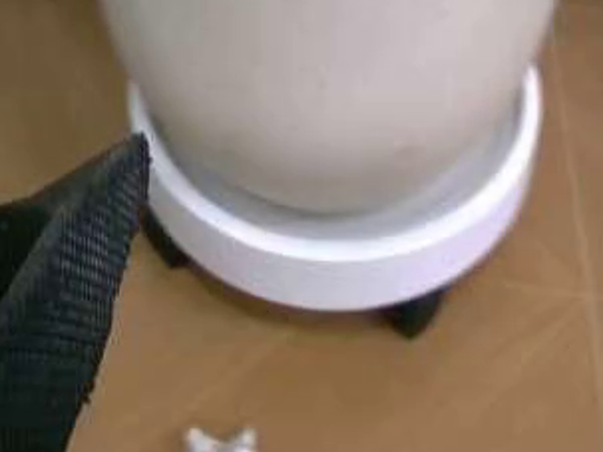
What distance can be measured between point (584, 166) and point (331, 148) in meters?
0.381

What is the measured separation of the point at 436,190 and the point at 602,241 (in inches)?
8.89

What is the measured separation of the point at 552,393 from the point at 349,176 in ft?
0.774

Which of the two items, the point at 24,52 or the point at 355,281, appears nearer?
the point at 355,281

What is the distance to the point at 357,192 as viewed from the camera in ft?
1.515

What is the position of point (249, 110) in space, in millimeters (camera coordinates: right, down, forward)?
(-33, -57, 422)

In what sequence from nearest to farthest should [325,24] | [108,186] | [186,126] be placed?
[108,186] → [325,24] → [186,126]

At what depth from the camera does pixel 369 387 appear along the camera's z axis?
54.2cm

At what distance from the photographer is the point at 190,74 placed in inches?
16.78

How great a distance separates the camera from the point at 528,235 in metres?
0.628

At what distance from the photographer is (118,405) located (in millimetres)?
542

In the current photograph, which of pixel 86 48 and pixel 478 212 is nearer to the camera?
pixel 478 212

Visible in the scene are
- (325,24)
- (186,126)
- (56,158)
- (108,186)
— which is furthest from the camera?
(56,158)

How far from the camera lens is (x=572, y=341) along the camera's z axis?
55.9cm

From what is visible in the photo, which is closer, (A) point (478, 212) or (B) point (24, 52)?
(A) point (478, 212)

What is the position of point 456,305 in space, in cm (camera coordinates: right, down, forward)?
(14.2, 5.4, 58.4)

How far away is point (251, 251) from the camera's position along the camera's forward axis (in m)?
0.501

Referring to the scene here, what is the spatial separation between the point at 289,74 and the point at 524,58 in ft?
0.580

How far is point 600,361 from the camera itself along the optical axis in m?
0.549

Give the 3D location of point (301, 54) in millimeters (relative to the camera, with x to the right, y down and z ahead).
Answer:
(1, -78, 387)

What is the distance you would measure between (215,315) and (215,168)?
13.4cm

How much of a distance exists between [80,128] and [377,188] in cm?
41.2

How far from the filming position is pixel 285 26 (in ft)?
1.237
